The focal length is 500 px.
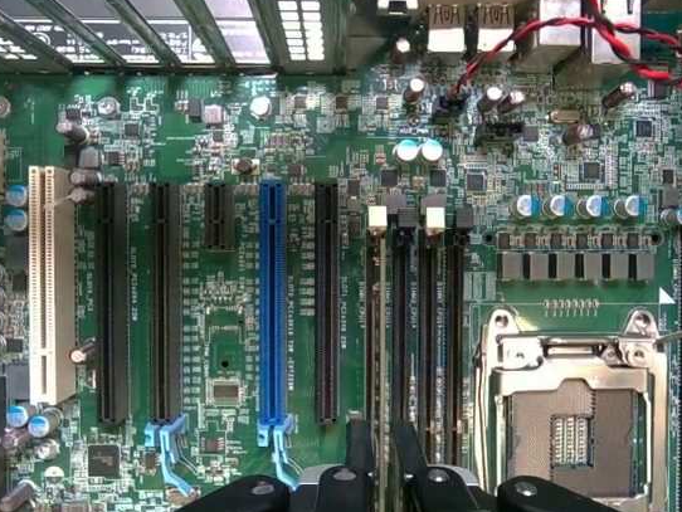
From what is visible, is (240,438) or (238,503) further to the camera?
(240,438)

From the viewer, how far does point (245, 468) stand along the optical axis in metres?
0.194

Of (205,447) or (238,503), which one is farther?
(205,447)

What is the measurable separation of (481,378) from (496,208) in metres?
0.065

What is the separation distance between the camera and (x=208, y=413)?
0.635 ft

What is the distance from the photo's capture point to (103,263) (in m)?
0.185

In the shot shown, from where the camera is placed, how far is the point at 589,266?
0.620ft

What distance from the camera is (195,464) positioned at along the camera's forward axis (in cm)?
19.4

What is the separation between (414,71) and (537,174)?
63 mm

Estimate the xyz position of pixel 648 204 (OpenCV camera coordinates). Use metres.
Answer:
(0.122, -0.020, 0.194)

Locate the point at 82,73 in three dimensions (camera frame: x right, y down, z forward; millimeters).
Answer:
(-100, -71, 190)

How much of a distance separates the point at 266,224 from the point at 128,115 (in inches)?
2.74

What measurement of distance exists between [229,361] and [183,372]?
1.9 cm

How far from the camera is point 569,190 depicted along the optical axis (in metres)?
0.194

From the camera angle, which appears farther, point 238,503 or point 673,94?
point 673,94

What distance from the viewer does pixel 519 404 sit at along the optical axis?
0.192m

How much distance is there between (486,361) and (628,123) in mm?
110

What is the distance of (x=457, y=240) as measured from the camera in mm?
183

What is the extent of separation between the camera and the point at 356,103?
19.3 centimetres

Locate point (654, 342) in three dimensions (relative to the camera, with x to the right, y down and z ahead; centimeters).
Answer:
(12.3, 3.4, 19.2)

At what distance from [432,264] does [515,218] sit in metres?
0.038
